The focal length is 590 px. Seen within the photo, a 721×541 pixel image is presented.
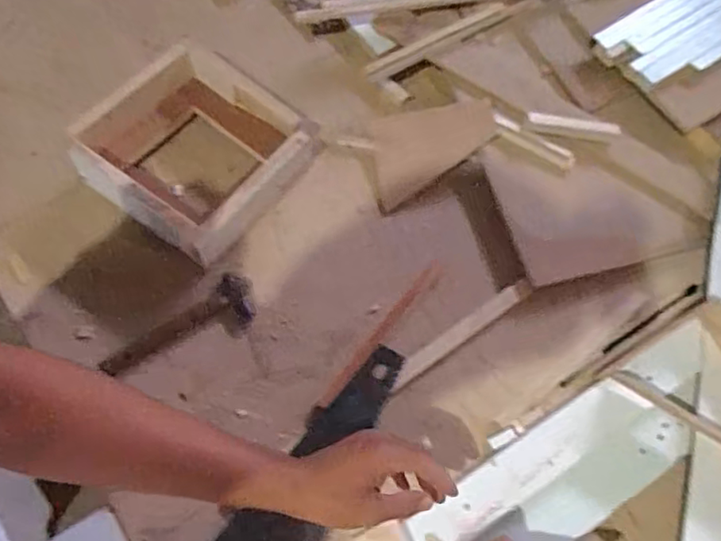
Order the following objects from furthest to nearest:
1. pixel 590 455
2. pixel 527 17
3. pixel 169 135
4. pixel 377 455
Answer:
pixel 527 17, pixel 169 135, pixel 590 455, pixel 377 455

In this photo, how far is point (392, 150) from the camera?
31.86 inches

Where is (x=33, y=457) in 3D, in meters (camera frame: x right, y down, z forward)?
(-0.232, 0.133, 0.404)

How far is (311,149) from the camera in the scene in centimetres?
75.4

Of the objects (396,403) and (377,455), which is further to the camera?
(396,403)

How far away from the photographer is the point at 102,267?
0.704 meters

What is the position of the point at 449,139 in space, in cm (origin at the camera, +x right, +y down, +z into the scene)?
(11.5, -17.1, 79.7)

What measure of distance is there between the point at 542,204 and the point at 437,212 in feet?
0.447

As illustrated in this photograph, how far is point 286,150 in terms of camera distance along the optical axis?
2.344ft

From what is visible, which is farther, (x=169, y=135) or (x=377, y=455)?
(x=169, y=135)

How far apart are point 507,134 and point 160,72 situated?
452mm

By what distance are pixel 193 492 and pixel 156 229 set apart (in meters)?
0.347

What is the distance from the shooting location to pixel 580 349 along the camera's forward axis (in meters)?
0.725

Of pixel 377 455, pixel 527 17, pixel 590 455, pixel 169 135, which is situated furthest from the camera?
pixel 527 17

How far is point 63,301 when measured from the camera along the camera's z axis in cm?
68.9

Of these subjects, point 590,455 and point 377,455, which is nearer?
point 377,455

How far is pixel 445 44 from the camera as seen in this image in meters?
0.824

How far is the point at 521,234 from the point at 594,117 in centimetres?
19.6

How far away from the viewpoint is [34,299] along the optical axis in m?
0.690

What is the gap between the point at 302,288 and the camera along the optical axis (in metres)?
0.725

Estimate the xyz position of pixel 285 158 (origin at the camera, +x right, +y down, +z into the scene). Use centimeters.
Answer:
(-9.1, -13.3, 71.6)

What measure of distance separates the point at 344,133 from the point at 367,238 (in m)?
0.155

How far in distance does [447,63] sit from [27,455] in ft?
2.227
